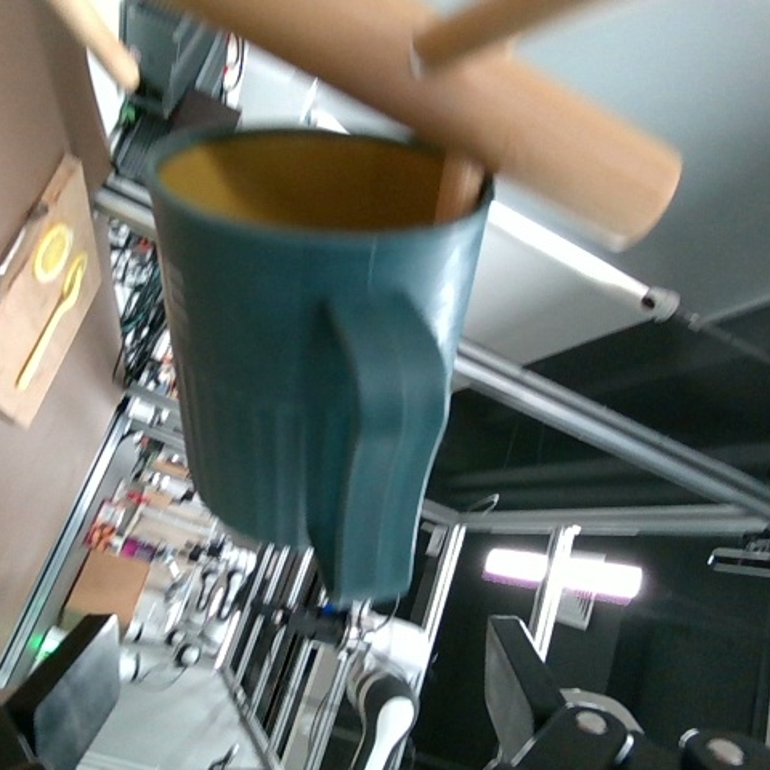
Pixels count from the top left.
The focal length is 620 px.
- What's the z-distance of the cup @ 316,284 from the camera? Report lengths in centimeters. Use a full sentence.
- Judging by eye, the cup @ 316,284 is 13.6 cm from the camera.
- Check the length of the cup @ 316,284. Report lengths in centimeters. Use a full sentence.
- The maximum extent of the cup @ 316,284 is roughly 11.5 cm.
